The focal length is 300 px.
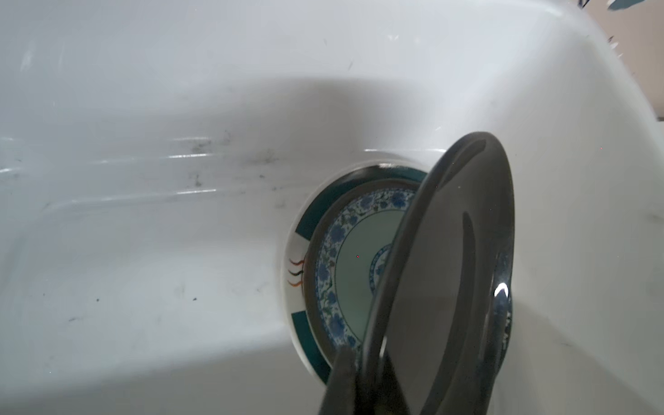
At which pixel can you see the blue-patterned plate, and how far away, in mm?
[351,258], 236 mm

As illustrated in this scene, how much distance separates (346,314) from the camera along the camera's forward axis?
0.221 meters

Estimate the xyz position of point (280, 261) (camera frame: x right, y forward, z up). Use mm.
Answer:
(-36, 236, -37)

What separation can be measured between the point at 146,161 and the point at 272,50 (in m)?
0.129

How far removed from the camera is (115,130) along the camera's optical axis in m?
0.220

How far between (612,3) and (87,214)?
443mm

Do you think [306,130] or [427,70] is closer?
[427,70]

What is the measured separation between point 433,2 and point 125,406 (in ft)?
0.926

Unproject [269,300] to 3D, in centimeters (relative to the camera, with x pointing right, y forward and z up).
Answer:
(-4.2, 22.6, -6.0)

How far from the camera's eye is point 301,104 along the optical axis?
22.5 cm

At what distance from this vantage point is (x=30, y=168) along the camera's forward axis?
8.89 inches

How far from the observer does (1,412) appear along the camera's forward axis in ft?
0.617

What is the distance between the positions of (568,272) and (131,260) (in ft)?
0.980

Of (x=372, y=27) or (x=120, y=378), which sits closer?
(x=372, y=27)

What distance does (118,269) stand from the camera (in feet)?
0.718

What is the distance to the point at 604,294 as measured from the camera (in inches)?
7.05

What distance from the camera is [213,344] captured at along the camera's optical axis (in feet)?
0.695

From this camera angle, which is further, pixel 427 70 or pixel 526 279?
pixel 526 279
